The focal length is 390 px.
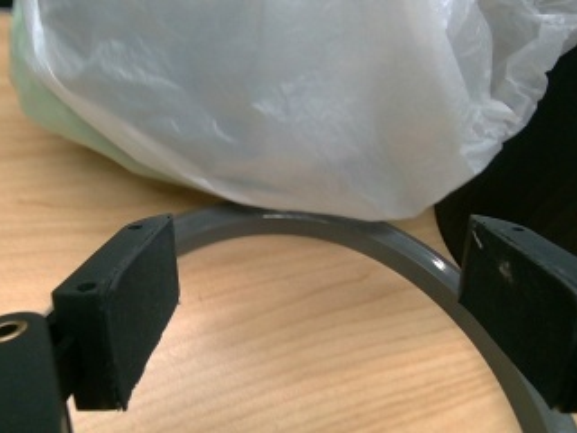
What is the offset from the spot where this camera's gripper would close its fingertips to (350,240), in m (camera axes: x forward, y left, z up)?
(0.142, -0.033, -0.008)

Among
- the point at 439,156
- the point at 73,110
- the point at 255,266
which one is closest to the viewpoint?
the point at 439,156

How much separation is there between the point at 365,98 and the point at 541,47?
8.0 cm

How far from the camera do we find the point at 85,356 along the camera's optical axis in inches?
2.62

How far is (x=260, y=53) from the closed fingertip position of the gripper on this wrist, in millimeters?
84

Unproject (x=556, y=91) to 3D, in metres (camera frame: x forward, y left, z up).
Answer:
(0.197, -0.134, 0.063)

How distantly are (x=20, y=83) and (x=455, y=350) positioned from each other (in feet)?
0.92

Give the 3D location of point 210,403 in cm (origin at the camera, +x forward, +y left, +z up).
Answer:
(17.7, 3.6, -8.5)

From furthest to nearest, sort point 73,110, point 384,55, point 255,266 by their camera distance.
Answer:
1. point 255,266
2. point 73,110
3. point 384,55

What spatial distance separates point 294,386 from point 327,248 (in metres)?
0.09

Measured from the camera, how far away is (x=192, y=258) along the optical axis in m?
0.22

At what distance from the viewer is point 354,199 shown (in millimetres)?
197

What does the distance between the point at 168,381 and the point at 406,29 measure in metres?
0.18

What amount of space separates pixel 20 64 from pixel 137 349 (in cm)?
19.3

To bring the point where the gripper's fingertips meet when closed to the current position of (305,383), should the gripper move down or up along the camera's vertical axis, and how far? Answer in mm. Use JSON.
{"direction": "down", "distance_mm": 75}

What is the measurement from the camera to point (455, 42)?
0.533 feet

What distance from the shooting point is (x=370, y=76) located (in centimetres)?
15.3

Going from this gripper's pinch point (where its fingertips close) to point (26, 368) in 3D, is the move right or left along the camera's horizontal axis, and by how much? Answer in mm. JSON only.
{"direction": "left", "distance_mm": 44}

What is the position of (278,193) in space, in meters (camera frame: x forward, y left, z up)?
(0.203, 0.005, 0.012)

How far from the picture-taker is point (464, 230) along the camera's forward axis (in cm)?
26.0

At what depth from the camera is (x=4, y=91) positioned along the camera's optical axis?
0.28m

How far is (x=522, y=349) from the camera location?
7.9 cm

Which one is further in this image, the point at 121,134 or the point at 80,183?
the point at 80,183

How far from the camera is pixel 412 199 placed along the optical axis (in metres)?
0.19

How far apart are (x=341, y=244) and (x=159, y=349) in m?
0.13

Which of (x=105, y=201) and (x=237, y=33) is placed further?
(x=105, y=201)

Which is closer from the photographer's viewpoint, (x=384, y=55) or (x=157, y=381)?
(x=384, y=55)
